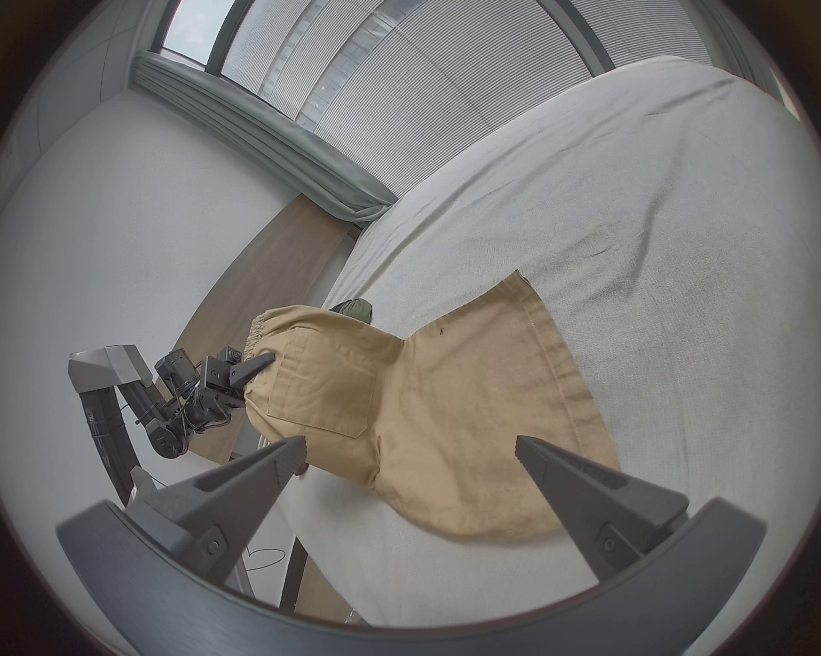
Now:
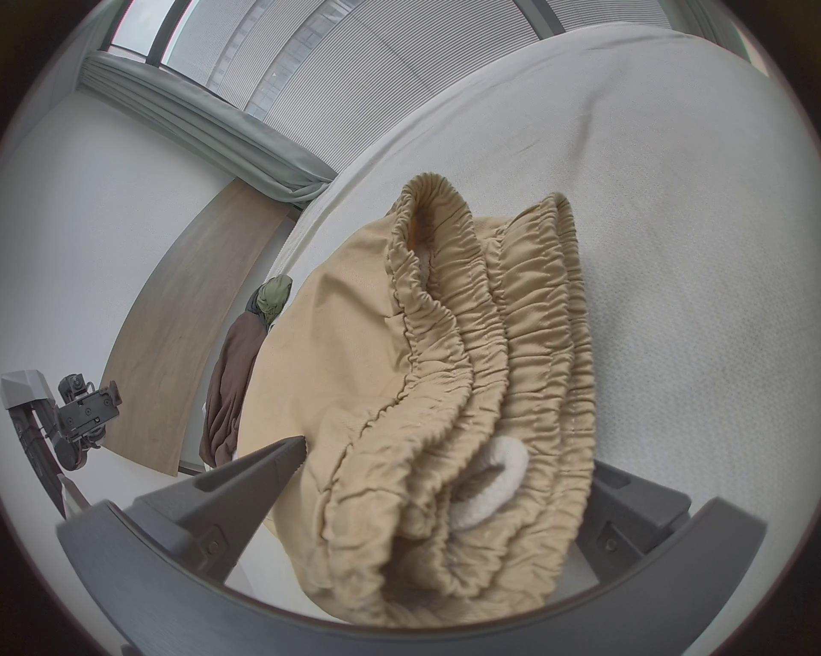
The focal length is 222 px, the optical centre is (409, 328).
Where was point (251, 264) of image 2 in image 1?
[314, 277]
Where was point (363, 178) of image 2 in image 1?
[439, 220]
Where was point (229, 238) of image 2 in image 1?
[295, 251]
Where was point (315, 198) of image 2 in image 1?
[375, 220]
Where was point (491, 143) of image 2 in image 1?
[571, 236]
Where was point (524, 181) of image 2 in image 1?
[597, 289]
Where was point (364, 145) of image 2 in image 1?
[423, 172]
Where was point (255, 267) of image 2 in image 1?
[319, 280]
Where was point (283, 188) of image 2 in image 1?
[346, 208]
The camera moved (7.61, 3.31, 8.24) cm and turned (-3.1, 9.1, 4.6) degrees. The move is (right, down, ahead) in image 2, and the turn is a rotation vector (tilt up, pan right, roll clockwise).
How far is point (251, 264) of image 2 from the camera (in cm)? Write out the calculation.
Same point in image 1: (314, 277)
Lens distortion: too large to triangulate
Depth ≈ 91.5 cm
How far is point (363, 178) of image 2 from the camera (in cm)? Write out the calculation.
Same point in image 1: (439, 220)
Lens distortion: too large to triangulate
Depth ≈ 45.8 cm
